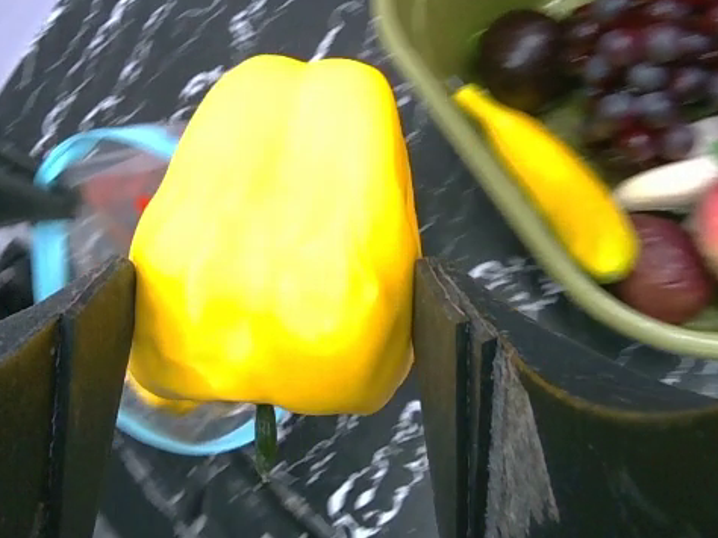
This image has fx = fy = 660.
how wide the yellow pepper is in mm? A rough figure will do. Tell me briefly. A gripper closing on the yellow pepper needs an opening of about 62 mm.
